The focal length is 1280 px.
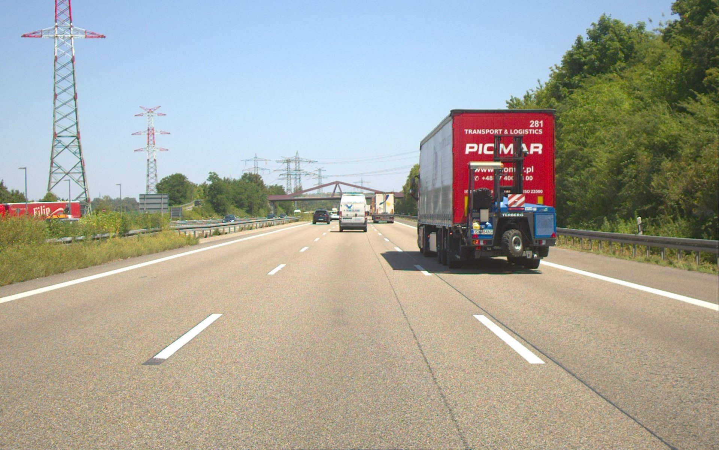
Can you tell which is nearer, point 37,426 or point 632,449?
point 632,449

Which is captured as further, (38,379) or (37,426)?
(38,379)

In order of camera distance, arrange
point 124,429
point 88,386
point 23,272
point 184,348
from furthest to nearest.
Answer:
point 23,272 → point 184,348 → point 88,386 → point 124,429

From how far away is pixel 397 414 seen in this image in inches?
374

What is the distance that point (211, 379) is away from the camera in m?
11.5

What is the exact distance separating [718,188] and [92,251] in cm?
2265

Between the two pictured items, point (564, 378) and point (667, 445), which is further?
point (564, 378)

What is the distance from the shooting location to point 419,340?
591 inches

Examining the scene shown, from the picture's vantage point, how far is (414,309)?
19.6 m

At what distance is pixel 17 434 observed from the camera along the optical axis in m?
8.73

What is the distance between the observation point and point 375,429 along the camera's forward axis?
8956 millimetres

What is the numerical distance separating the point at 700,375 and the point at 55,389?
588 cm

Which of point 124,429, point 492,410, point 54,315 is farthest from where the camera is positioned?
point 54,315

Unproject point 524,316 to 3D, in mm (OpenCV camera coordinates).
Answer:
(2390, 1366, 18387)

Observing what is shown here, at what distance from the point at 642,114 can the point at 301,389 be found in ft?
196

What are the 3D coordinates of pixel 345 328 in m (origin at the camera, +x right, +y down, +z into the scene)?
(-0.15, 1.37, 16.43)

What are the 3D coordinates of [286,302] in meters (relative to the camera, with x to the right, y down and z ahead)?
(-1.16, 1.32, 21.03)

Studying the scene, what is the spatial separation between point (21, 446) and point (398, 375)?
4.41 meters

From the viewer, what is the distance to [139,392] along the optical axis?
10.7 m

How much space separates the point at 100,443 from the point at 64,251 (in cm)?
2352

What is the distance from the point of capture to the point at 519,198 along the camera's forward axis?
30425 mm

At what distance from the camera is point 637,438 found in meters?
8.56

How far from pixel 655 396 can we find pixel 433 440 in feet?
9.76
